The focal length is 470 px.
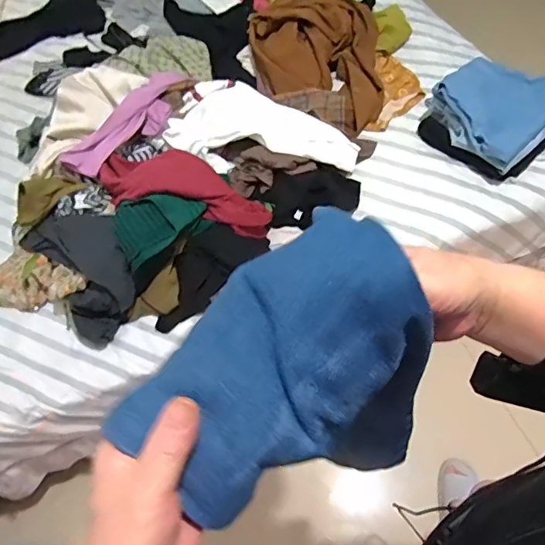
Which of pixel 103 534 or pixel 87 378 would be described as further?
pixel 87 378

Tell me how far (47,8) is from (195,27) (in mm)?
553

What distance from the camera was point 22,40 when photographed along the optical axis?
1.573m

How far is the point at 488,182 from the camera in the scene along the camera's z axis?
1.138m

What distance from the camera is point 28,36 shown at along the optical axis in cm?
158.5

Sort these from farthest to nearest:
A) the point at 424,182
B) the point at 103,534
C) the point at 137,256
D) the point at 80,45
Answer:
the point at 80,45, the point at 424,182, the point at 137,256, the point at 103,534

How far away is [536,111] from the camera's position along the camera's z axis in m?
1.121

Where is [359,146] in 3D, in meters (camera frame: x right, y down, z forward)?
(0.212, -0.306, 1.165)

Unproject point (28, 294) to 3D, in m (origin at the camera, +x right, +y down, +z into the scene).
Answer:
(-0.520, 0.049, 1.038)

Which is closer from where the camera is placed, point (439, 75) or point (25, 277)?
point (25, 277)

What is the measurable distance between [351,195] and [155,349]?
1.894 ft

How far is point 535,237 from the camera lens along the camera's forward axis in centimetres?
121.7

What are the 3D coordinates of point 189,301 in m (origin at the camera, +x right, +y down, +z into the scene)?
(-0.173, 0.063, 1.006)

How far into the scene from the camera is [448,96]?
1.107 metres

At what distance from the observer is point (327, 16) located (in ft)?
4.099

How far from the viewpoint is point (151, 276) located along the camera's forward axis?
38.58 inches

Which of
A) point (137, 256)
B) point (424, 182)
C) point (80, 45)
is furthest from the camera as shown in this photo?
point (80, 45)

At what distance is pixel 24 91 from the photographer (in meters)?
1.434

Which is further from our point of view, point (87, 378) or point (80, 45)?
point (80, 45)

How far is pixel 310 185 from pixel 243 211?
194 mm

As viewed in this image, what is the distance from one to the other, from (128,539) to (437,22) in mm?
1617

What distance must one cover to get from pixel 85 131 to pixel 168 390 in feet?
3.410

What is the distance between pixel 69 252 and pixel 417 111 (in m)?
0.916
